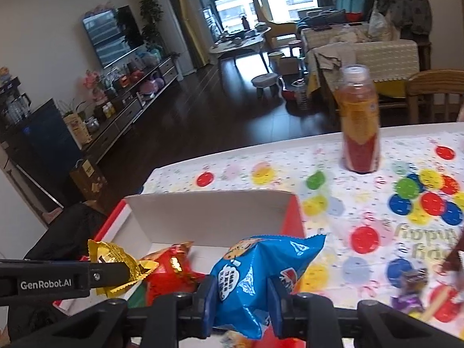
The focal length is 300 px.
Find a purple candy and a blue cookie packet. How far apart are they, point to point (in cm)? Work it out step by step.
Purple candy: pixel (406, 302), depth ≈ 30.3 cm
Blue cookie packet: pixel (257, 276), depth ≈ 12.7 cm
Gap in the image plane ≈ 20.0 cm
Depth gap = 30.3 − 12.7 = 17.6 cm
Straight-line distance = √(gap in the image plane² + depth gap²) = √(20.0² + 17.6²) = 26.6 cm
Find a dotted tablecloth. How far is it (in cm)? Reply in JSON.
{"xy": [450, 228], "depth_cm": 36.0}
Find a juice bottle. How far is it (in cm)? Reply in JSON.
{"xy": [360, 131], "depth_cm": 44.7}
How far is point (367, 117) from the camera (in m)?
0.428
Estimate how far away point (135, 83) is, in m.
3.115
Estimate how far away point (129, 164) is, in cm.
256.7
